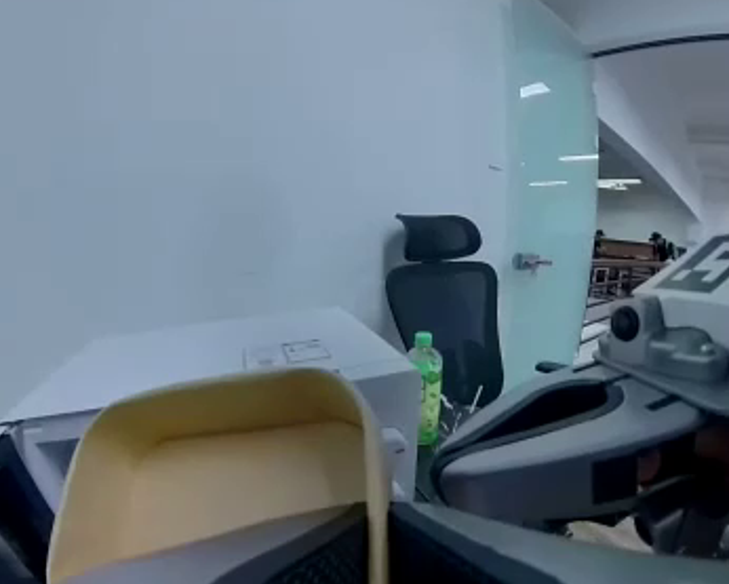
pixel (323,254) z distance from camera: 100cm
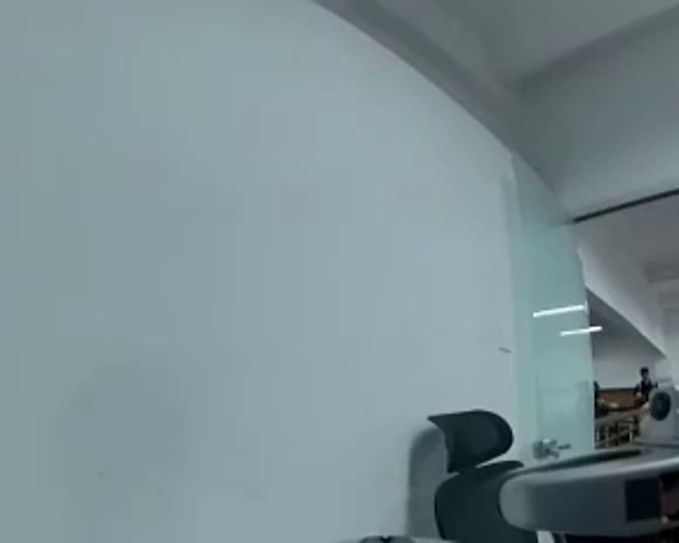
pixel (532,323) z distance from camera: 141cm
